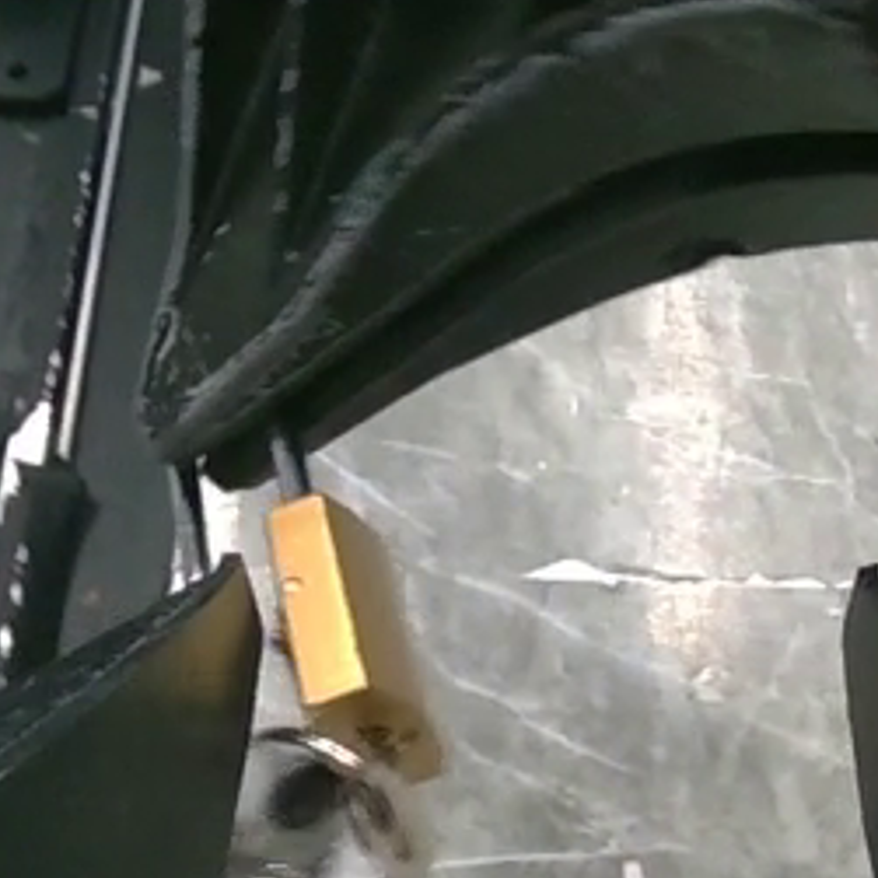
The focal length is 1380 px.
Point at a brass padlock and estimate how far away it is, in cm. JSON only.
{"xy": [362, 694], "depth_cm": 14.5}
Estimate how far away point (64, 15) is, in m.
0.455
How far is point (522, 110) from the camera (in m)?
0.121
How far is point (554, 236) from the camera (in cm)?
14.5
